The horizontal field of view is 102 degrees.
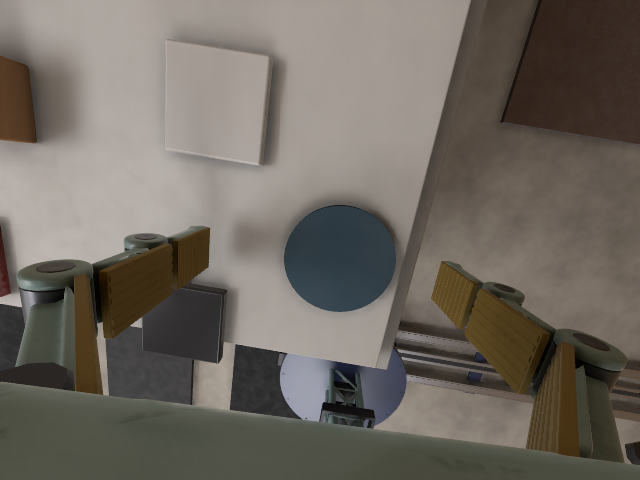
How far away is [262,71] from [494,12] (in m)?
1.177

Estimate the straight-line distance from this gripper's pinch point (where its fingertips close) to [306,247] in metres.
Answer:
0.019

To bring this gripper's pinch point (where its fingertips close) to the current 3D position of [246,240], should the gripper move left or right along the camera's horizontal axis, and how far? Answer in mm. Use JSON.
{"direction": "left", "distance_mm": 64}

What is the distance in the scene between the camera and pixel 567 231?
3.493 feet

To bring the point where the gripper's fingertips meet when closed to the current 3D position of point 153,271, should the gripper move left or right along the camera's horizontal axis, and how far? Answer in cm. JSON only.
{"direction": "left", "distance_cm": 8.9}

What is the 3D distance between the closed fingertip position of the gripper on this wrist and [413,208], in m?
0.082

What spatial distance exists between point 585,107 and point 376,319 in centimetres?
127.2

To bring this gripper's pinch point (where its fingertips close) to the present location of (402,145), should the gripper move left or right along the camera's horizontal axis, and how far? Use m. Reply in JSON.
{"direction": "right", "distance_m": 0.058}

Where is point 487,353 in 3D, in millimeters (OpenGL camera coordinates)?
(88, -60, -136)

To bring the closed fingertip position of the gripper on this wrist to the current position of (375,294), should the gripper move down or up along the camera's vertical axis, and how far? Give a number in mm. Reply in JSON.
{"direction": "down", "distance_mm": 27}

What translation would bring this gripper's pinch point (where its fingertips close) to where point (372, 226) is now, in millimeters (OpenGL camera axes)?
(38, 29, 0)

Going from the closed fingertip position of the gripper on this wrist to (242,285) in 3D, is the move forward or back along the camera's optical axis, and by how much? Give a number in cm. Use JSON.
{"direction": "forward", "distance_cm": 2.5}

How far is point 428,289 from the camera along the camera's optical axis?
45.61 inches

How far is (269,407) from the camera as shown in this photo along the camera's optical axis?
133.5 centimetres

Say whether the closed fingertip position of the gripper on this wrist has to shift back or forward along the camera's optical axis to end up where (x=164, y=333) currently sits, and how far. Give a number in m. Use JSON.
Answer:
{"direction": "forward", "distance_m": 0.030}

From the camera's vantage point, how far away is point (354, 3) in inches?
6.67

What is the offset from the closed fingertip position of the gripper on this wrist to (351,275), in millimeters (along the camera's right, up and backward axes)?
(23, -11, -11)

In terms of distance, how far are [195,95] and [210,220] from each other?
91 millimetres

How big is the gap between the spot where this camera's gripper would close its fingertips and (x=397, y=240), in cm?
6.3

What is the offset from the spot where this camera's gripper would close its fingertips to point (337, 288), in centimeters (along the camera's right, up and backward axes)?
(1.2, -2.2, -1.4)
